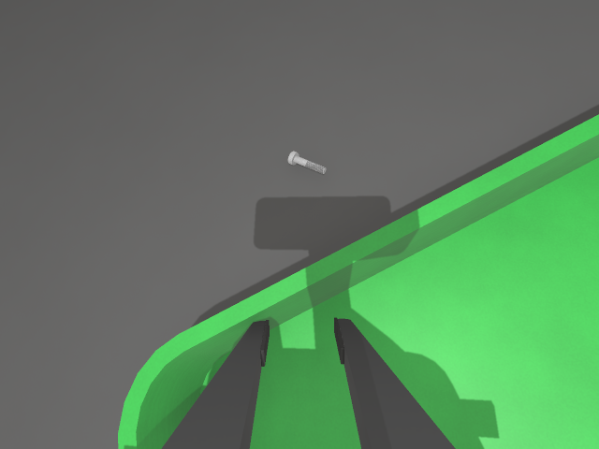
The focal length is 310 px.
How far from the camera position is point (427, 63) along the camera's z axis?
0.192 meters

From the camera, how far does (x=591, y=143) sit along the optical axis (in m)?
0.117

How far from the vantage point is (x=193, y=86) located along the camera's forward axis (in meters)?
0.223

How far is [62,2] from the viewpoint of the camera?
29.9 centimetres

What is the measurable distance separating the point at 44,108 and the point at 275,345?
26.2 cm

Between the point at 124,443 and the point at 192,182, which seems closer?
the point at 124,443

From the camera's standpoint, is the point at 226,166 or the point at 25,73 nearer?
the point at 226,166

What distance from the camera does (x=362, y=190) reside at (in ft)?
0.552

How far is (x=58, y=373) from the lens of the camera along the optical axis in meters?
0.161

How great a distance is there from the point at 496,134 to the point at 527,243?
0.207 ft

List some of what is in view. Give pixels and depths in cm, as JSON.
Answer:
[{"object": "bolt", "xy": [305, 163], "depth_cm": 17.5}]

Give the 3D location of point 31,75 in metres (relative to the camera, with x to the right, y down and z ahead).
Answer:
(-0.229, -0.128, 0.264)

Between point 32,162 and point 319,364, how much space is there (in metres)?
0.245

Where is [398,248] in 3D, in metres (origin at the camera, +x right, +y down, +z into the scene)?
(0.039, 0.009, 0.121)

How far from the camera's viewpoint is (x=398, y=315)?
0.139 metres

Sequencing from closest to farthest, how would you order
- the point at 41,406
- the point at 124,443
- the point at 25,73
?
1. the point at 124,443
2. the point at 41,406
3. the point at 25,73

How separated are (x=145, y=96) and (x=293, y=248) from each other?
167 mm

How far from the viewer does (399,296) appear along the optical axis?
142 millimetres
